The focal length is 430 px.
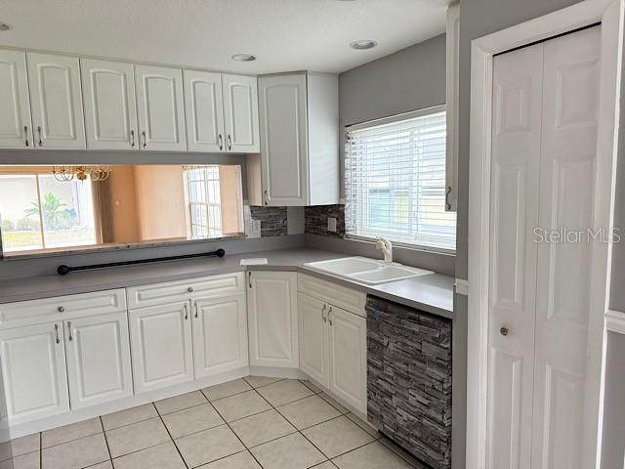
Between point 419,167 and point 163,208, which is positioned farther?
point 163,208

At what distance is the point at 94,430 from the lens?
2.74 m

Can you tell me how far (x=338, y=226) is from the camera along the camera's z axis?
3738 millimetres

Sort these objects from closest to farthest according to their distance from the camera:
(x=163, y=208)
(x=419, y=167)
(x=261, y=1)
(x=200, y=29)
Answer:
(x=261, y=1), (x=200, y=29), (x=419, y=167), (x=163, y=208)

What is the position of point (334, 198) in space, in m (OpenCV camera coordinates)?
(0.18, -0.30, 3.62)

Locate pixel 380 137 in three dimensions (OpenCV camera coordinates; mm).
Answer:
(504, -721, 3227)

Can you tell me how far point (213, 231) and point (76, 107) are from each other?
137cm

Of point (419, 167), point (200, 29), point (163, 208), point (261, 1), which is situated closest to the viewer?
point (261, 1)

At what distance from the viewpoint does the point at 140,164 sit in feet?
11.0

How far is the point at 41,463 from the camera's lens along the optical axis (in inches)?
95.3

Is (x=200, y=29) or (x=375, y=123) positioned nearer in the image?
(x=200, y=29)

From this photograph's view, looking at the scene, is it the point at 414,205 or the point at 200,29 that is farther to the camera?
the point at 414,205

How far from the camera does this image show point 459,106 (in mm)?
1840

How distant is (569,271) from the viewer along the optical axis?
58.6 inches

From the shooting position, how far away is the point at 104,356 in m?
2.84

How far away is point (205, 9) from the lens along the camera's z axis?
84.3 inches

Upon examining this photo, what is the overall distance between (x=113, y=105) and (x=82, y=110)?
201mm

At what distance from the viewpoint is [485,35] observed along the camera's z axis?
169 centimetres

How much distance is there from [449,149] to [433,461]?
1.58m

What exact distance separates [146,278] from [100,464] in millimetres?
1106

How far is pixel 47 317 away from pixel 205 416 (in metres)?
1.17

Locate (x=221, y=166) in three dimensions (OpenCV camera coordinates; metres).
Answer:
(-0.78, -0.58, 3.70)

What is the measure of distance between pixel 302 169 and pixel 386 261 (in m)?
1.01
